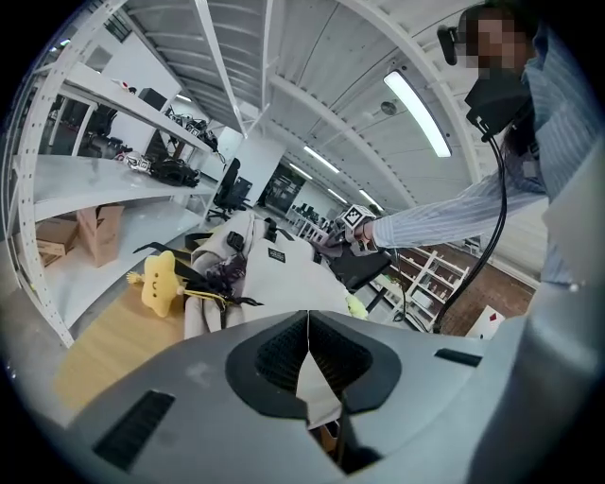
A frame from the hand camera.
How far is pixel (406,266) from where the picture was taken (cm)?
Answer: About 373.1 cm.
At what distance from the camera does pixel (269,275) appear (cm)?
Answer: About 25.7 cm.
Which one's nearer, pixel (246,297) or pixel (238,201)?
Answer: Pixel (246,297).
Depth reading at pixel (378,120) (cm)?
Answer: About 180.5 cm.
Pixel (317,264) is how far from the camera (cm)?
Answer: About 41.6 cm.
camera to pixel (255,237) distance pls
[cm]
Answer: About 33.7 cm.
How far are pixel (317,264) and pixel (406,266) from each other (cm)?
Answer: About 448.5 cm.
